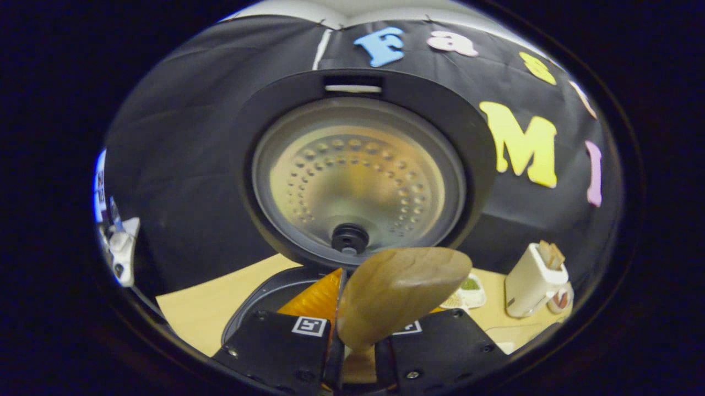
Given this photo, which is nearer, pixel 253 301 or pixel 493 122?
pixel 253 301

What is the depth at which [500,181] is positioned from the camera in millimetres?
493

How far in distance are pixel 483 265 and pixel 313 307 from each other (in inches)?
30.14

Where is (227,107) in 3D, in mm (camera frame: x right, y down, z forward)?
(-672, -564, 615)

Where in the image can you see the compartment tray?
(467,291)

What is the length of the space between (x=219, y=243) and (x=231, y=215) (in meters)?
0.180

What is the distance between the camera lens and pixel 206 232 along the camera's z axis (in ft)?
2.053

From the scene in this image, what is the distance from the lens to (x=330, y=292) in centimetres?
9.5

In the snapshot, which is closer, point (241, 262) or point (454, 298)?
point (454, 298)

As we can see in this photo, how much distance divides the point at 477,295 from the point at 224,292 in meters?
0.750

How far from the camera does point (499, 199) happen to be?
19.76 inches

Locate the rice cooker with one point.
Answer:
(358, 165)

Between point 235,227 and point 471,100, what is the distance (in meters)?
1.290

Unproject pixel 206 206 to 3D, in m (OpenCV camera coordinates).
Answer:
(-0.709, 0.026, 0.629)

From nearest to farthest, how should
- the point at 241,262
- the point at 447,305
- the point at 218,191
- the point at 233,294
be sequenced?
1. the point at 447,305
2. the point at 233,294
3. the point at 218,191
4. the point at 241,262

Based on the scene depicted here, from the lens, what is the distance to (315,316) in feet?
0.247

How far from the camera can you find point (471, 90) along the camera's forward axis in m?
0.455

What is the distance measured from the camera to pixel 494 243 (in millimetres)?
519

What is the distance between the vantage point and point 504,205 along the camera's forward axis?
1.608 ft

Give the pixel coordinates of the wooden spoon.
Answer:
(402, 289)
